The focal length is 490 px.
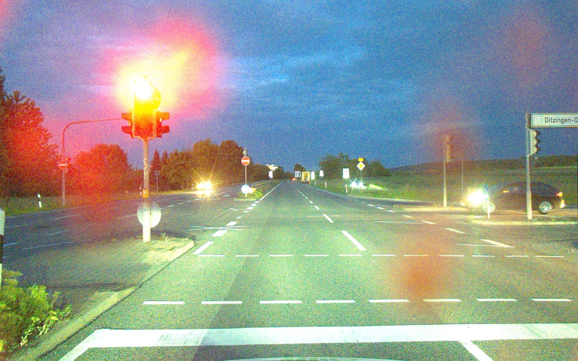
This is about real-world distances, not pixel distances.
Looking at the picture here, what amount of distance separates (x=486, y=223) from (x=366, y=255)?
360 inches

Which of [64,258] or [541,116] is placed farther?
[541,116]

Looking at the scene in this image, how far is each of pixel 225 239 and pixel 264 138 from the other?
2307 centimetres

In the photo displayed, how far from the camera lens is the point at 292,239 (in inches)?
491

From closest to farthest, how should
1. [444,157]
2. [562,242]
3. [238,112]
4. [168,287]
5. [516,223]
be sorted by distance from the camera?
[168,287]
[562,242]
[516,223]
[444,157]
[238,112]

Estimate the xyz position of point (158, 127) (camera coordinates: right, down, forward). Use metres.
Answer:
(-2.94, -1.03, 10.58)

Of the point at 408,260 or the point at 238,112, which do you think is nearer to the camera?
the point at 408,260

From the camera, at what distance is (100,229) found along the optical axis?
51.2 ft

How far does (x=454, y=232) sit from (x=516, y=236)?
166 cm

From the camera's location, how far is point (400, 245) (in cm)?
1156

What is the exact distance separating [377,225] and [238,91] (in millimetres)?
20572

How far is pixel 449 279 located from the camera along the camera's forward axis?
7.50 metres

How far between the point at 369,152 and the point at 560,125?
2798 centimetres

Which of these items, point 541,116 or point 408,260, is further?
point 541,116

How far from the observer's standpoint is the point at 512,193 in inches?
890

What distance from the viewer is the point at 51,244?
1194 centimetres

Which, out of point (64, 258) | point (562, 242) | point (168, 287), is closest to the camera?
point (168, 287)

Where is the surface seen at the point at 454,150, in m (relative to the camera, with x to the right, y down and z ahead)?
(8.54, -1.36, 25.90)

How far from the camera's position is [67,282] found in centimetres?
705

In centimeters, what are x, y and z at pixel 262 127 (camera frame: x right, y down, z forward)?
(-222, -341, 3490)

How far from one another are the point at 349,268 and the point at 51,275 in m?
4.87

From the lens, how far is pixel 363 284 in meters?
7.15

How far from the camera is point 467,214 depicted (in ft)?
71.5
